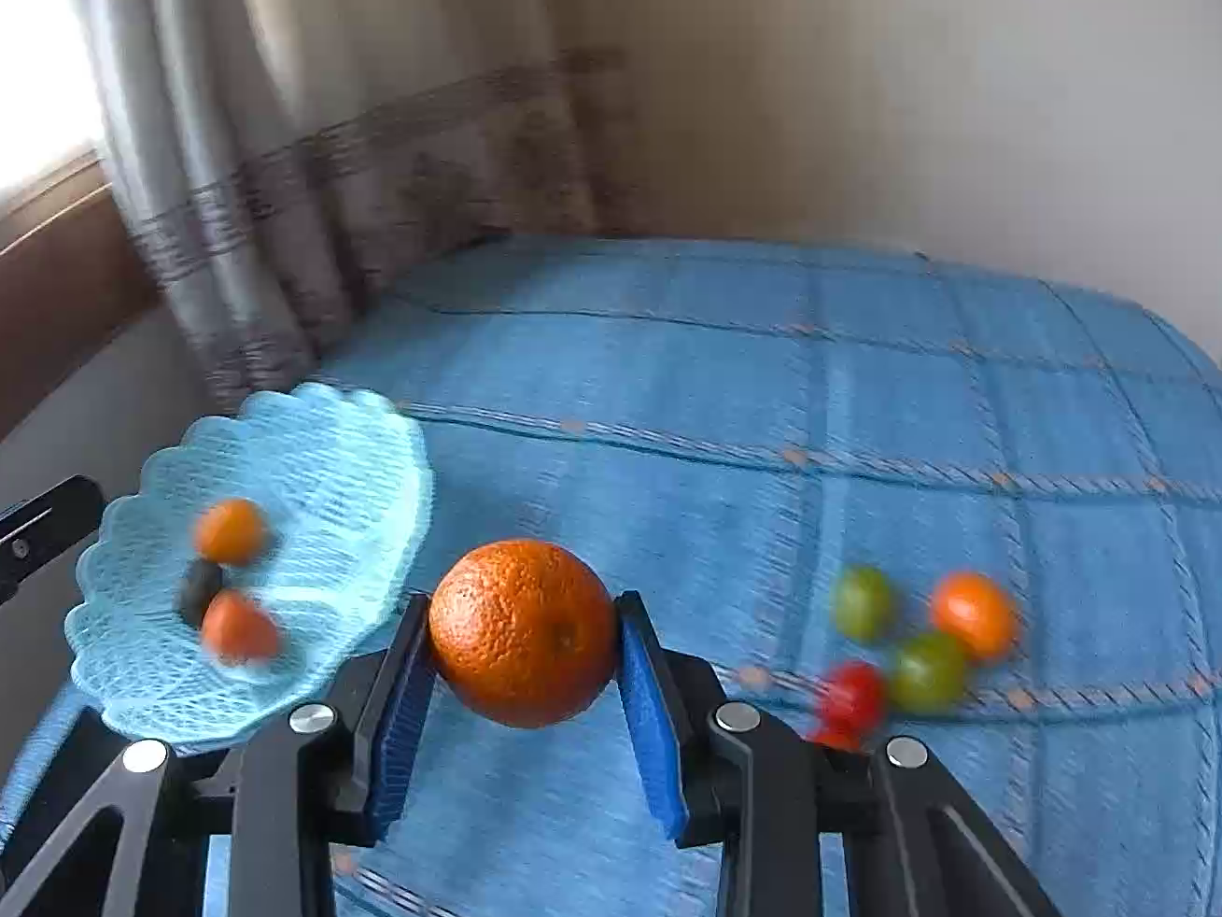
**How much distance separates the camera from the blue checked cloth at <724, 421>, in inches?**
12.4 inches

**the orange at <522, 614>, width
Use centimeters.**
3.5 centimeters

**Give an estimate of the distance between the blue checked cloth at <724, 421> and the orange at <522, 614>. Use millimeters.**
246 millimeters

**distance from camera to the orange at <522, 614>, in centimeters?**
10.2 centimeters

